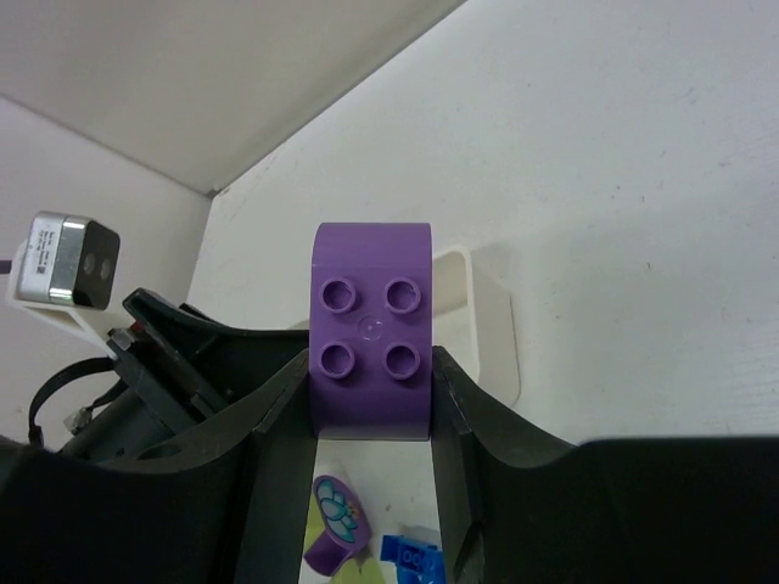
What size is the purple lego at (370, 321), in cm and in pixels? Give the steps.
True span ~ 5.8 cm
Edges: (370, 224), (370, 438)
Span in the image = 438 - 224 = 214 px
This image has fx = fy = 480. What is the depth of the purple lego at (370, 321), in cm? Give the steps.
Depth = focal length * true span / span in the image = 480 * 5.8 / 214 = 13.0 cm
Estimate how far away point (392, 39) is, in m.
0.564
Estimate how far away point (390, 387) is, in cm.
12.2
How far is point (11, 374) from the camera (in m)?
0.685
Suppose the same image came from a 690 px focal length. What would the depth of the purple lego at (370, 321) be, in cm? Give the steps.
Depth = focal length * true span / span in the image = 690 * 5.8 / 214 = 18.7 cm
